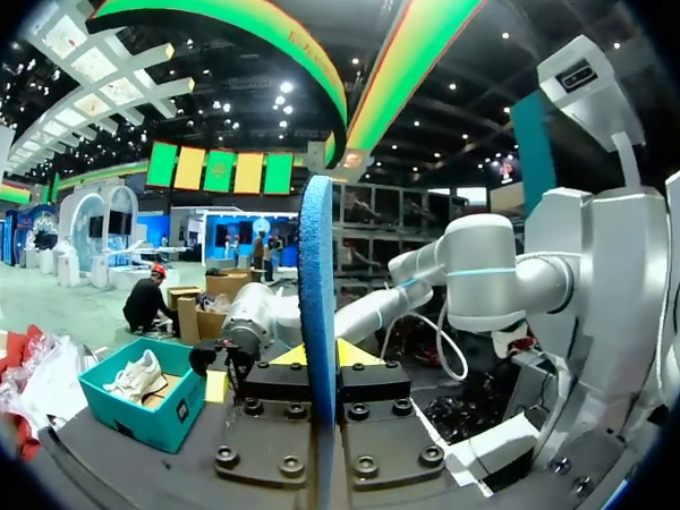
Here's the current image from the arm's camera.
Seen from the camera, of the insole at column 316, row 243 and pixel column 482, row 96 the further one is pixel column 482, row 96.
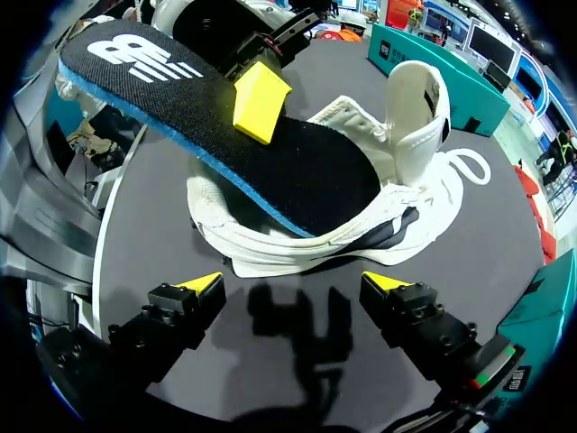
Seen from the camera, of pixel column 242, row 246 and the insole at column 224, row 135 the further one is pixel column 242, row 246.
